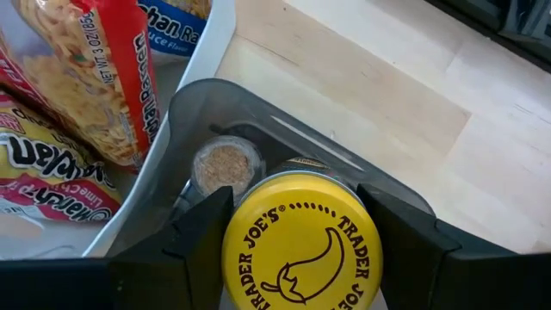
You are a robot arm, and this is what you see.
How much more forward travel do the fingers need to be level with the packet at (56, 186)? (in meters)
0.029 m
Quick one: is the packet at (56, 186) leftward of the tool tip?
Yes
